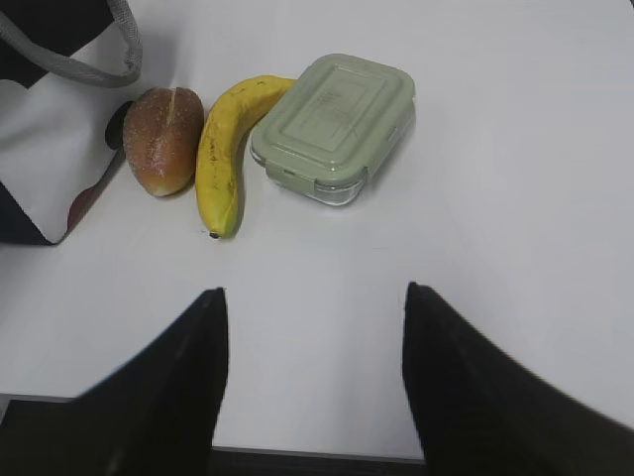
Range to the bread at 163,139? around 41.0cm
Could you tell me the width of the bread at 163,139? around 6.2cm
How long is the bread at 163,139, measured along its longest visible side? around 9.7cm
